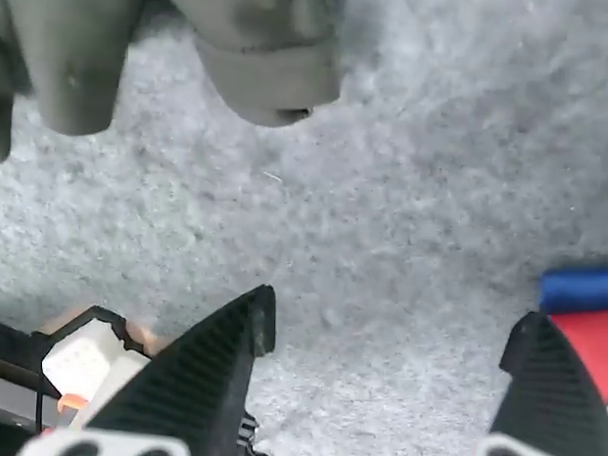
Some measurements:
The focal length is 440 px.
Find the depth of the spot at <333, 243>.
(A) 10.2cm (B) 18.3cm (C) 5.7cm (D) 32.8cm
(B) 18.3cm
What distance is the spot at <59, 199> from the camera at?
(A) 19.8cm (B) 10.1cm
(A) 19.8cm
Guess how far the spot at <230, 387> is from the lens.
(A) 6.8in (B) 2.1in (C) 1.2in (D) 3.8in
(D) 3.8in
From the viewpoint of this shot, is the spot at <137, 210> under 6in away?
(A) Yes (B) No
(B) No
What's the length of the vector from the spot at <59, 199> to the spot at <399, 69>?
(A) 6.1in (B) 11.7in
(A) 6.1in
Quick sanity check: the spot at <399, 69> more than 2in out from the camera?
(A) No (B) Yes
(B) Yes
